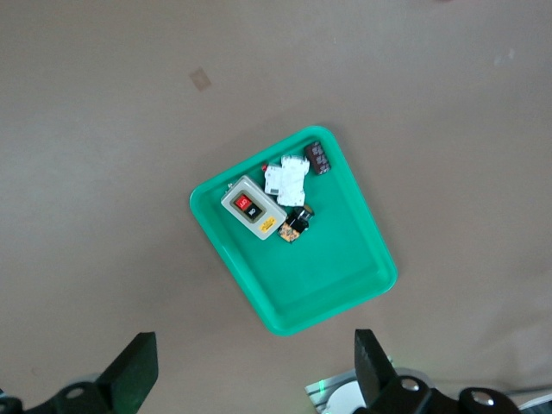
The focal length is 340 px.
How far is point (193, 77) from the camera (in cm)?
51.9
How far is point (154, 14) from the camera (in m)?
0.491
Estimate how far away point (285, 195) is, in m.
0.546
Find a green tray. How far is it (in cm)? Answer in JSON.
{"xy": [299, 284], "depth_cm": 63.7}
